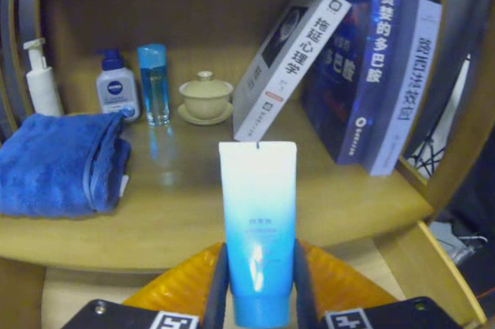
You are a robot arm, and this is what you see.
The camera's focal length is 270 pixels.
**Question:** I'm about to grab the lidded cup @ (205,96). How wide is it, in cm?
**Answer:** 7.7 cm

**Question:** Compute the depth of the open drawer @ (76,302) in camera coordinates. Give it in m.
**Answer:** 0.224 m

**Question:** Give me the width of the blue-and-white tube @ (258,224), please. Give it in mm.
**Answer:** 36 mm

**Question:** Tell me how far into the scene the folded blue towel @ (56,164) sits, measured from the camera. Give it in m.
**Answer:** 0.213 m

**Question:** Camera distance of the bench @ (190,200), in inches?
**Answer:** 10.7 in

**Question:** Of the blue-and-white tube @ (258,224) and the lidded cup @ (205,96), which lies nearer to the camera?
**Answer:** the blue-and-white tube

